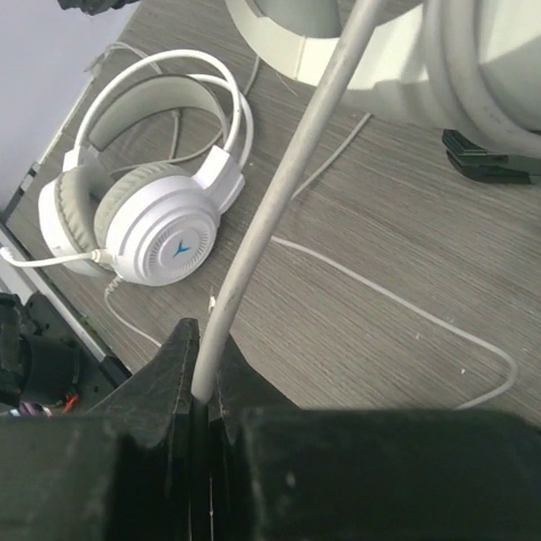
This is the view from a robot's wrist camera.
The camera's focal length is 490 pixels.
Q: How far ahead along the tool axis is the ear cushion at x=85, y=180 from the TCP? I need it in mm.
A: 245 mm.
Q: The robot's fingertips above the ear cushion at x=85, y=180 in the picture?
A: No.
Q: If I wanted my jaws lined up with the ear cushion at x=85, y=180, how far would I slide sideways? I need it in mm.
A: 102 mm left.
